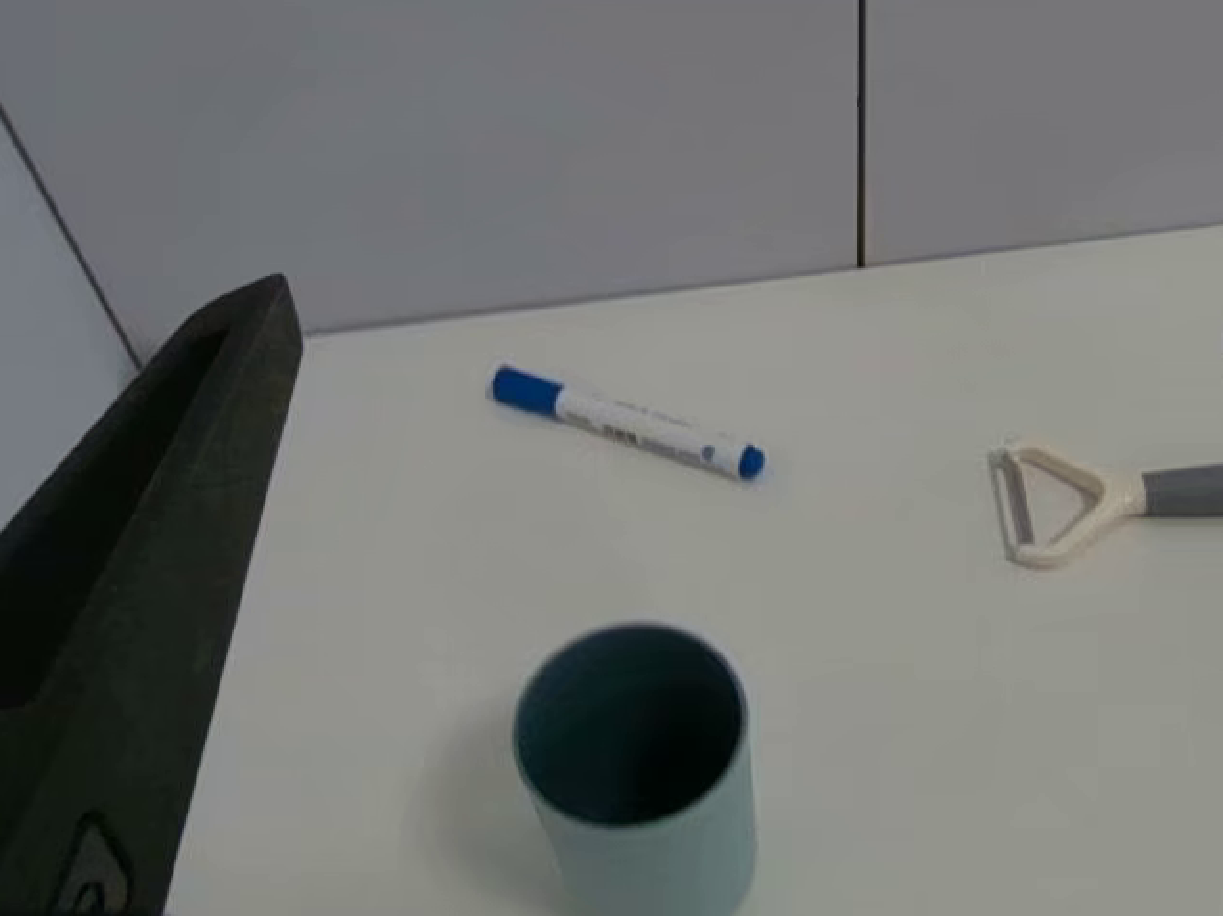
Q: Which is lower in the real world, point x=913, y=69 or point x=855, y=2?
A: point x=913, y=69
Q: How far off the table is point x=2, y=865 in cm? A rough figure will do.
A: roughly 38 cm
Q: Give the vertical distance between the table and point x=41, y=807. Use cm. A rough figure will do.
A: roughly 38 cm
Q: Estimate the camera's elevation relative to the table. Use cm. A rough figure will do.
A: roughly 44 cm
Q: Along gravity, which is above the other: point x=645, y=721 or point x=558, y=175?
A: point x=558, y=175
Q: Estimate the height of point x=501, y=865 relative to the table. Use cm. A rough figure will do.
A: roughly 0 cm
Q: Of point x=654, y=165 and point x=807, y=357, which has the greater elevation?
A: point x=654, y=165
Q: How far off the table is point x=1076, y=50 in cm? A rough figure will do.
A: roughly 12 cm
